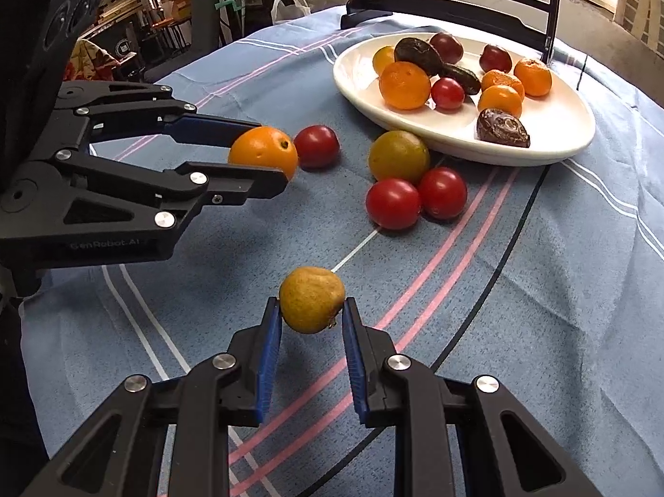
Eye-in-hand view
Question: Which side of the small red tomato at (x=394, y=207), left or right from the camera's view, is farther from the orange at (x=263, y=146) for a hand to reach in?
Answer: Right.

Question: From the viewpoint of someone standing in front of the camera but facing toward the lens, on which side, left or right, does the orange at (x=263, y=146) sit relative to the small red tomato at (x=394, y=207)?
Answer: Right.

